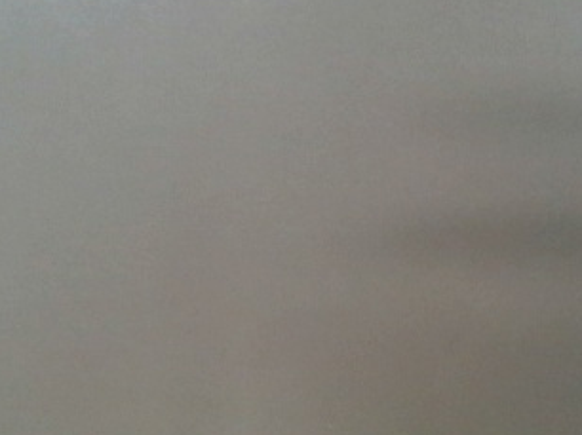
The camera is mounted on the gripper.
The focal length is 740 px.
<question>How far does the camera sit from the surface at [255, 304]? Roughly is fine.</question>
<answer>26 in.</answer>
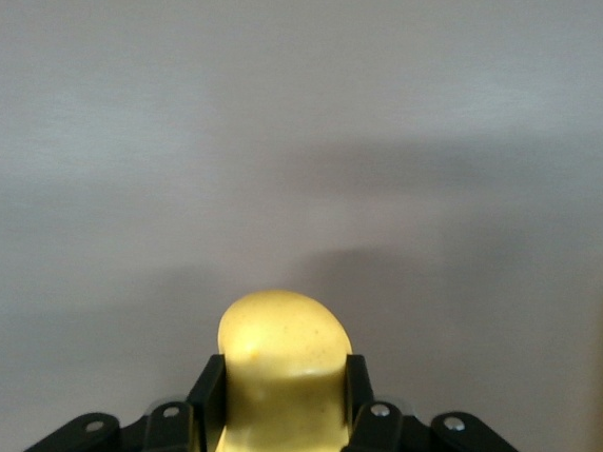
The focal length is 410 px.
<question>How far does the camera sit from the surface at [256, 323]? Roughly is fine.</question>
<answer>6 in.</answer>
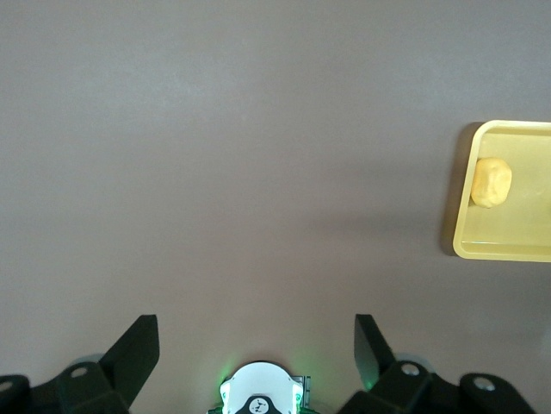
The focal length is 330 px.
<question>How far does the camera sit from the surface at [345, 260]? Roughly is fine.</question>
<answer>27 in.</answer>
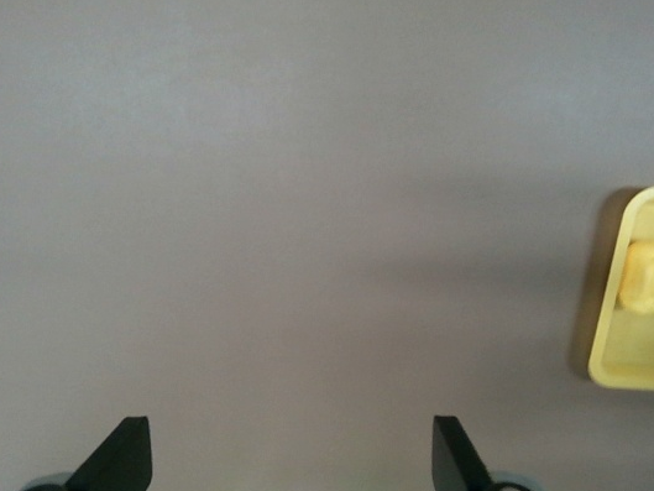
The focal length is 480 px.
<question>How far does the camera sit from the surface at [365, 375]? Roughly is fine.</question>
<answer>26 in.</answer>
